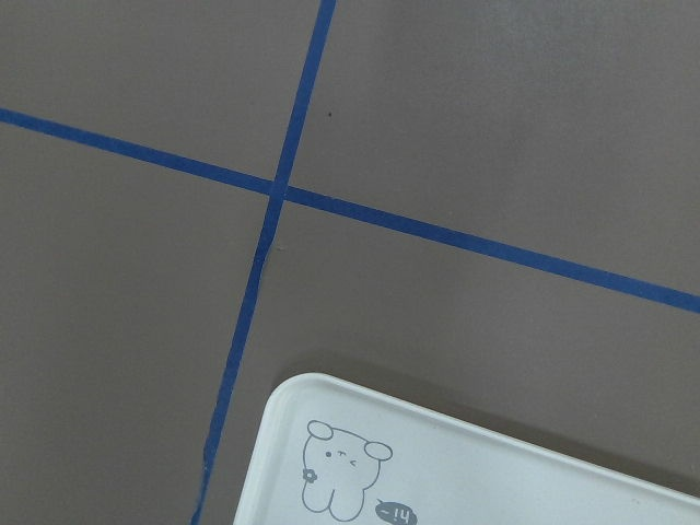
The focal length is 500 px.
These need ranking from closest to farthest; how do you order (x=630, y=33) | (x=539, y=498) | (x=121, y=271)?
(x=630, y=33)
(x=539, y=498)
(x=121, y=271)

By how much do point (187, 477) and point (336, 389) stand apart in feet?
0.434

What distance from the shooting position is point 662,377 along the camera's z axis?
1.024ft

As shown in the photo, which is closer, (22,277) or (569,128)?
(569,128)

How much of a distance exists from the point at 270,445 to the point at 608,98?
0.313 m

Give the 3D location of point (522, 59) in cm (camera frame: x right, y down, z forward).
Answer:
(10.7, -12.5, 31.2)

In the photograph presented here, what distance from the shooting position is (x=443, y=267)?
32.8 cm

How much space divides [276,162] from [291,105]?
0.039m

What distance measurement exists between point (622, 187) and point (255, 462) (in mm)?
298

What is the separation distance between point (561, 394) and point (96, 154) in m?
0.358

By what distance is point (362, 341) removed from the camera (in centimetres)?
34.0

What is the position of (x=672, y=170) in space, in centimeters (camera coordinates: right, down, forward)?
(19.4, -5.5, 30.3)

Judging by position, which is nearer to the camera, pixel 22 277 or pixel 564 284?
pixel 564 284

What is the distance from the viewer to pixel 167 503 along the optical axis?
37.1 cm

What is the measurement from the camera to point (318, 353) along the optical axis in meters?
0.345

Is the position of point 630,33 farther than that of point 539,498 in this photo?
No

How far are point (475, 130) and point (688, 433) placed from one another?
0.757 ft

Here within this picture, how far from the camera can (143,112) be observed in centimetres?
35.3

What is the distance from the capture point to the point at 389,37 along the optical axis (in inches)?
12.76

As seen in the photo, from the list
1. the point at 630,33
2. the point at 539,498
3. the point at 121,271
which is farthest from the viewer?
the point at 121,271

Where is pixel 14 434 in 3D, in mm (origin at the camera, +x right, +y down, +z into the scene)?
(-259, 135, 388)

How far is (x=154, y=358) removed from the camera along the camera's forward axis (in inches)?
14.35

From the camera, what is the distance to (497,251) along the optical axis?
0.322 meters
